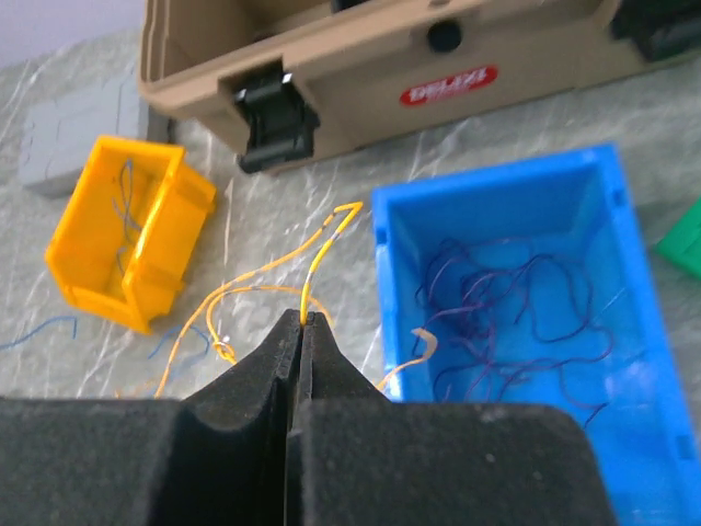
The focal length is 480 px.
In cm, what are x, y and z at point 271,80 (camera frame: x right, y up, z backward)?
(-5.6, 12.7, -32.8)

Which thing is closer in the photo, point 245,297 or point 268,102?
point 268,102

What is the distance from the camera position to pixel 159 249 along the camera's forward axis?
1.462 feet

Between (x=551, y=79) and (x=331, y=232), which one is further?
(x=331, y=232)

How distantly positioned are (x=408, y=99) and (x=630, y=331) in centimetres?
24.1

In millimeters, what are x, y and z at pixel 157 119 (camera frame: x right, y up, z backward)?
(-225, 166, -538)

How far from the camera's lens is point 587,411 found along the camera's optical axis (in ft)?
1.148

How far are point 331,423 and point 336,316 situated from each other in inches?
15.82

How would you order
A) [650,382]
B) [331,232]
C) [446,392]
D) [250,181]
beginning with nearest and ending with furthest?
[650,382] → [446,392] → [331,232] → [250,181]

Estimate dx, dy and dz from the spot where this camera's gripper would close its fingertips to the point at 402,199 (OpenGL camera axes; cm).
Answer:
(5.0, 6.1, -17.7)

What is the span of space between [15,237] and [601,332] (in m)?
0.669

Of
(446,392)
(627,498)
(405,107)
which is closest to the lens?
(627,498)

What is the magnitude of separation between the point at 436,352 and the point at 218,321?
215 millimetres

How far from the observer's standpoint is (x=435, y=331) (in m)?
0.398

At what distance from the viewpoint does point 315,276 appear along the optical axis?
0.449 m

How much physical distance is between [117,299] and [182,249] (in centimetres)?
10.4

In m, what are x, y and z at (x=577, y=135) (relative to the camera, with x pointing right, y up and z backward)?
(0.194, 0.109, -0.417)

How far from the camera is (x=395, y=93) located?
1.274ft

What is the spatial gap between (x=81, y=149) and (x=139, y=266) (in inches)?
8.43

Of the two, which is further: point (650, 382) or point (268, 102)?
point (268, 102)

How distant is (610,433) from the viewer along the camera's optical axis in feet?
1.093

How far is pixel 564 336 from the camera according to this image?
1.207 ft

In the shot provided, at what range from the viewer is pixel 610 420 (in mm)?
337

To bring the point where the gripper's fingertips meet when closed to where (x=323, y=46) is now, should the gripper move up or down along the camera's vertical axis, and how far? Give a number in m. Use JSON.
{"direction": "up", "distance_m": 0.157}

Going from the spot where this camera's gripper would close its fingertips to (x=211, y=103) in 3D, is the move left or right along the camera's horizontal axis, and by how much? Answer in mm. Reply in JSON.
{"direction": "left", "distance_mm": 84}

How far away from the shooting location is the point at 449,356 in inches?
15.38

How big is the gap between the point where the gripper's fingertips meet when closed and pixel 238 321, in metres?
0.329
